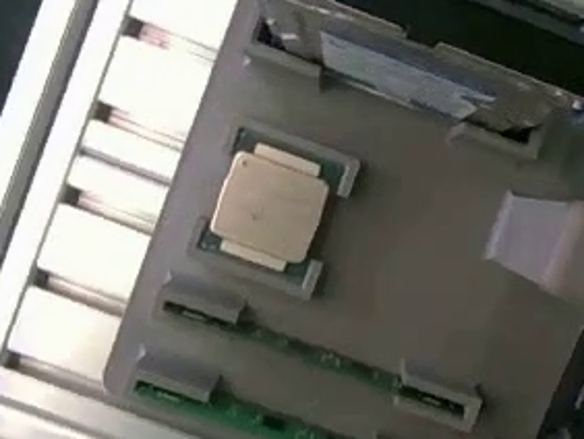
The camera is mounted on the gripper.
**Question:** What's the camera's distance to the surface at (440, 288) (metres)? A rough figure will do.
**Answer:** 0.36 m

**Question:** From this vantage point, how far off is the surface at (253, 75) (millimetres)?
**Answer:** 365 mm

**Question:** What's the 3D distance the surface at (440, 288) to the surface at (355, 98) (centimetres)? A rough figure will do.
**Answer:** 9 cm

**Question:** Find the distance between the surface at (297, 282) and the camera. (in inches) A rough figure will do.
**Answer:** 14 in

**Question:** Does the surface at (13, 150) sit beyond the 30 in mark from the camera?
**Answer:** no

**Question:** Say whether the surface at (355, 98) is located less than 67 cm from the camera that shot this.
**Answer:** yes

